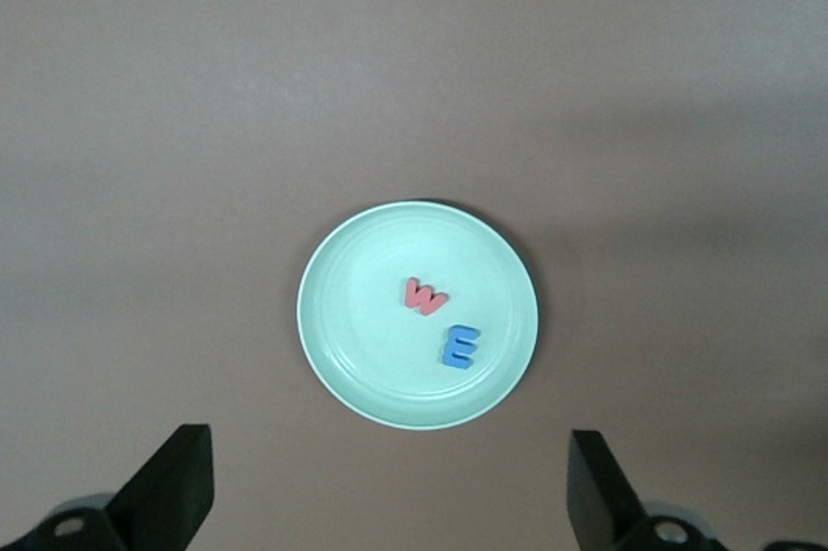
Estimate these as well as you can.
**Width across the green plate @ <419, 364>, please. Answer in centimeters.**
~19.9 centimeters

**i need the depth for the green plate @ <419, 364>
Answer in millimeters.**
~531 millimeters

